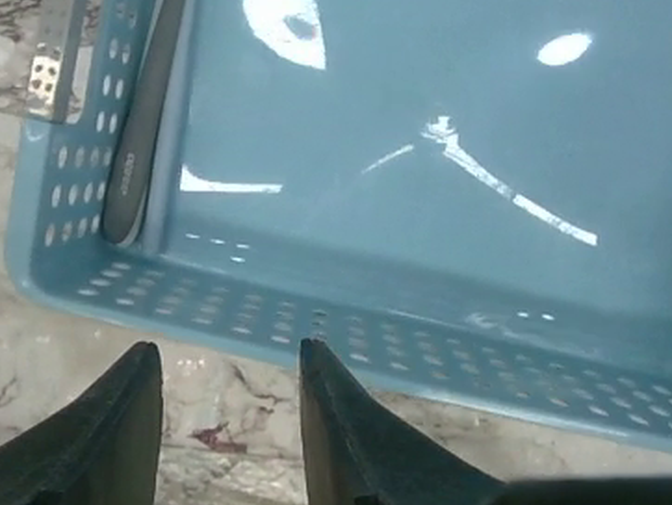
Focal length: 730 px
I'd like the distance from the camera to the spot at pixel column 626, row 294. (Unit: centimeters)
~34.1 cm

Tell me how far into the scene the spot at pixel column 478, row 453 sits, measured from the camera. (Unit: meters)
~0.350 m

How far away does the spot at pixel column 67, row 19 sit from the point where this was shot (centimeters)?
~23.9 cm

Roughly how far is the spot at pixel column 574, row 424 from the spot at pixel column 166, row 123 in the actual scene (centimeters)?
~20.3 cm

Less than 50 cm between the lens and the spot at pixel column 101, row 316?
yep

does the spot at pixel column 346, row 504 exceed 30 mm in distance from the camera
yep

